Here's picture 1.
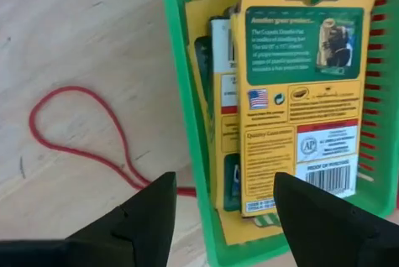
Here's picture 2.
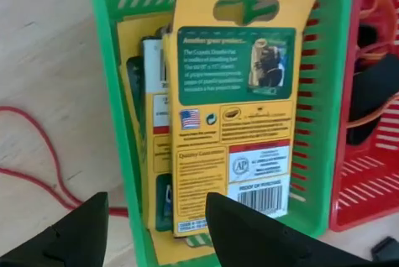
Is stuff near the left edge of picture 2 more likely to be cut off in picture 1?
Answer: no
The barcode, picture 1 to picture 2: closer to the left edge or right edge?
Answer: left edge
